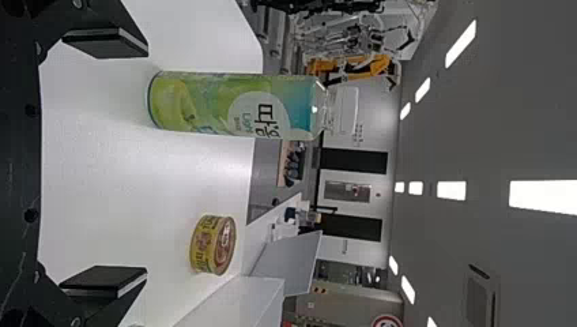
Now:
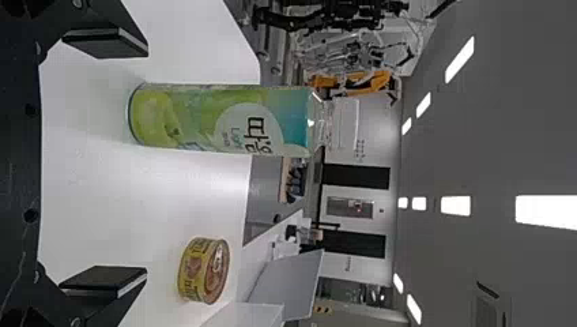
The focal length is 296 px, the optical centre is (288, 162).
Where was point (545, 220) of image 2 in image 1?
[537, 204]
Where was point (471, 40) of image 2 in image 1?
[473, 23]
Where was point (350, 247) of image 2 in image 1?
[346, 230]
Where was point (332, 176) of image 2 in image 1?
[330, 160]
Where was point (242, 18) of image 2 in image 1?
[241, 0]
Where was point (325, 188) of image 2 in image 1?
[323, 172]
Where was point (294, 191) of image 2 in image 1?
[292, 175]
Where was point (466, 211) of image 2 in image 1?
[461, 196]
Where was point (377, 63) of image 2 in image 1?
[377, 47]
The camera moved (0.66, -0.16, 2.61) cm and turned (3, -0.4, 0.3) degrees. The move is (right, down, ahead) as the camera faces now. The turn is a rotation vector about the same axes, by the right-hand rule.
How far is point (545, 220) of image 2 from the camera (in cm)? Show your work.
In image 1: (537, 204)
Lens distortion: small
Without the rotation = (537, 204) rotated by (-3, 0.4, -0.3) degrees = (543, 219)
Shift in x = 543 − 545 = -2 px, too small to triangulate
Depth ≈ 254.4 cm
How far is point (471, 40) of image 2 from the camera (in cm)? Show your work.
In image 1: (473, 23)
Lens distortion: small
Without the rotation = (473, 23) rotated by (-3, 0.4, -0.3) degrees = (471, 40)
Shift in x = 471 − 471 = 0 px, too small to triangulate
Depth ≈ 483.1 cm
